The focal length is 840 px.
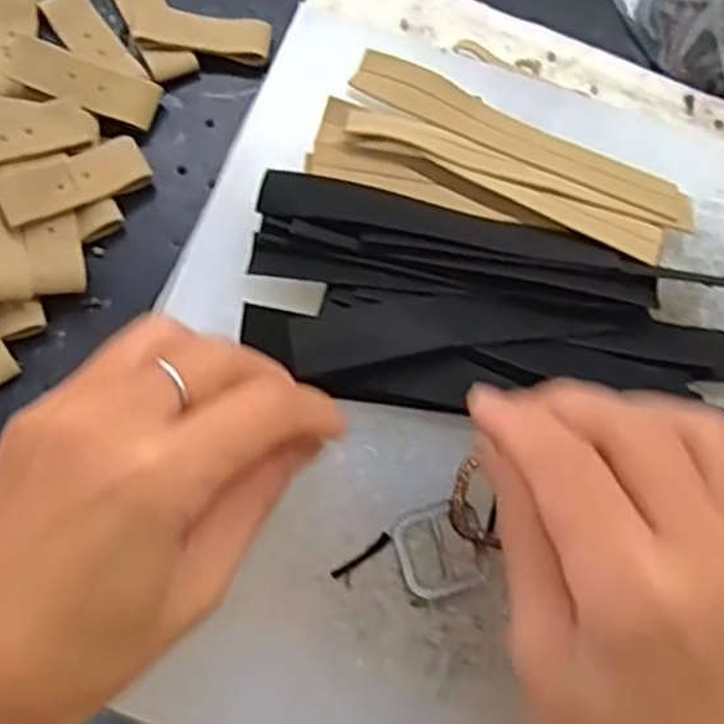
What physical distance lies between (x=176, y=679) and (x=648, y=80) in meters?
0.29

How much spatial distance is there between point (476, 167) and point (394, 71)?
2.04 inches

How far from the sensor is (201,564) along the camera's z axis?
22.7cm

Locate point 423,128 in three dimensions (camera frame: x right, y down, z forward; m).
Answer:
(0.023, -0.088, 0.311)

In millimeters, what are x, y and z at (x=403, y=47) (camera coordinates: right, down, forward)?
(16, -125, 322)

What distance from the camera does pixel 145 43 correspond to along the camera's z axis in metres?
0.36

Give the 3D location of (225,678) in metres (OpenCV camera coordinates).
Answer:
(-0.041, 0.094, 0.262)

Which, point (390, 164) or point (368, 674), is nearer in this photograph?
point (368, 674)

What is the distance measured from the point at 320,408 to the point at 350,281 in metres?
0.07

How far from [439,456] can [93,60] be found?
0.742 feet

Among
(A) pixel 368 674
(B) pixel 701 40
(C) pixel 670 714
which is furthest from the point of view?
(B) pixel 701 40

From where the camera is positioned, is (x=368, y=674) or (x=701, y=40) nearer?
(x=368, y=674)

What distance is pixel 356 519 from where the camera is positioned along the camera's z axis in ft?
0.91

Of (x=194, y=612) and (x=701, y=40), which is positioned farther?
(x=701, y=40)

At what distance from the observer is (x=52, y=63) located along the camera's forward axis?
34.2 centimetres

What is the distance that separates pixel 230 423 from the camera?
0.705ft

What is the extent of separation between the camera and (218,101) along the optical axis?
36.3 centimetres

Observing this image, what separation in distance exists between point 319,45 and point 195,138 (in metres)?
0.07

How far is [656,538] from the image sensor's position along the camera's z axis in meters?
0.20

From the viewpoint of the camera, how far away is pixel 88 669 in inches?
7.97

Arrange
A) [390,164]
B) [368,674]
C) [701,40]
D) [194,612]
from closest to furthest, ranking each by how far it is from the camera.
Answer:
[194,612] → [368,674] → [390,164] → [701,40]

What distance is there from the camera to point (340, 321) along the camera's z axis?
28.4cm

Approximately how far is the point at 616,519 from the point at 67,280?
0.743 ft
